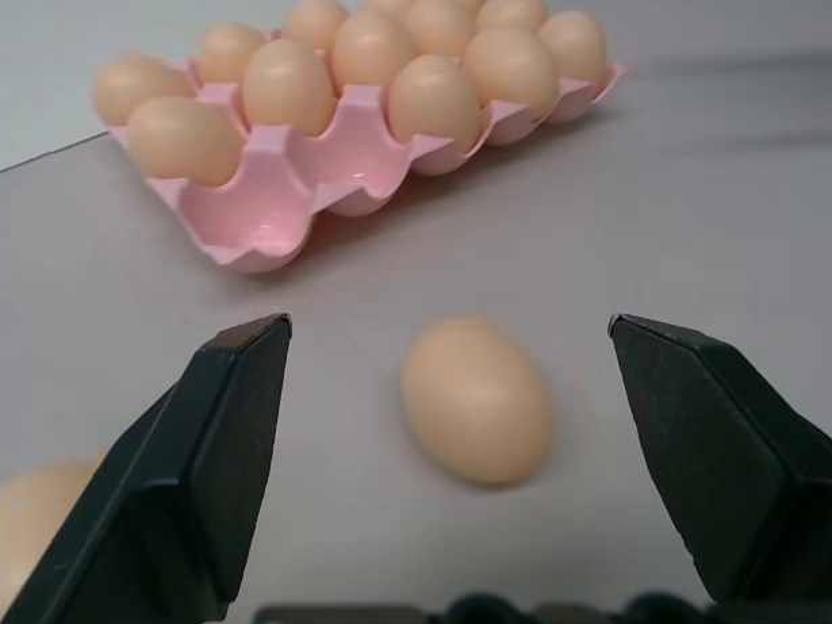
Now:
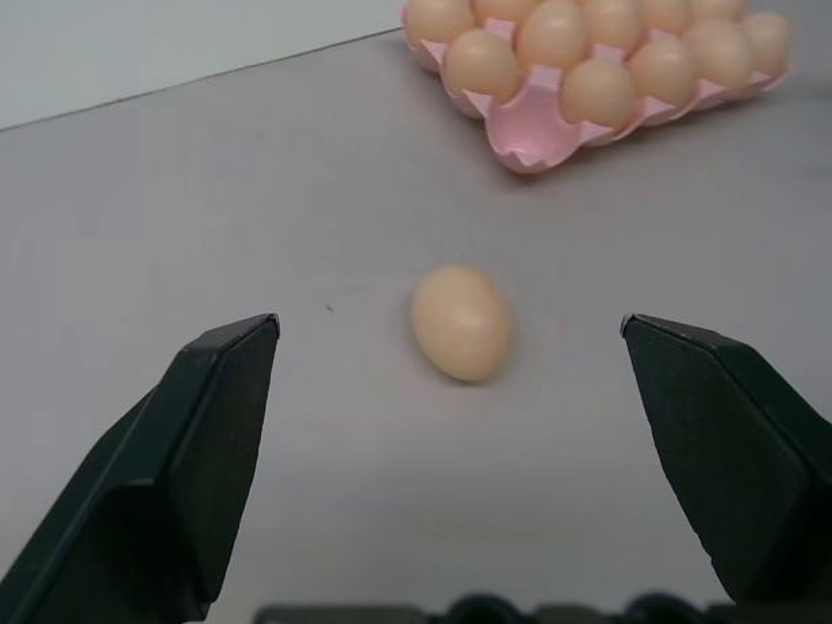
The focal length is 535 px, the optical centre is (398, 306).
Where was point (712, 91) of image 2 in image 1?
[511, 111]
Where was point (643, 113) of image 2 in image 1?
[411, 156]
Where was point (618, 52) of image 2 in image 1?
[376, 89]
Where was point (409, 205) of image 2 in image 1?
[79, 354]
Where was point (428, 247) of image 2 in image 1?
[88, 417]
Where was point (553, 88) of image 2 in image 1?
[278, 150]
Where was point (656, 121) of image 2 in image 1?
[443, 162]
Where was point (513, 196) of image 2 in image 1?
[247, 307]
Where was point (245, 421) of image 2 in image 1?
on the gripper
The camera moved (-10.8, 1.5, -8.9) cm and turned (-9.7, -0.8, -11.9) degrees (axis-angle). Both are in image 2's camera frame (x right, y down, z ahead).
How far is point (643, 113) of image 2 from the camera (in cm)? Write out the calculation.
Match in image 1: (411, 156)
Lens distortion: small
With the camera's turn undone = (411, 156) rotated by (9.7, 0.8, 11.9) degrees = (462, 60)
Shift in x = 462 - 643 = -181 px
Pixels from centre = 462 - 398 = 64 px
Depth = (focal length × move right - pixels from centre × move ahead) / shift = (535 × (-10.8) - 64 × (-8.9)) / (-181) = (-5778 - (-569.6)) / (-181) = -5208.4 / (-181) = 28.8 cm
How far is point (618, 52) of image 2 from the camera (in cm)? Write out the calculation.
Match in image 1: (376, 89)
Lens distortion: small
With the camera's turn undone = (376, 89) rotated by (9.7, 0.8, 11.9) degrees = (441, -24)
Shift in x = 441 - 618 = -177 px
Pixels from centre = 441 - 398 = 43 px
Depth = (focal length × move right - pixels from centre × move ahead) / shift = (535 × (-10.8) - 43 × (-8.9)) / (-177) = (-5778 - (-382.7)) / (-177) = -5395.3 / (-177) = 30.5 cm
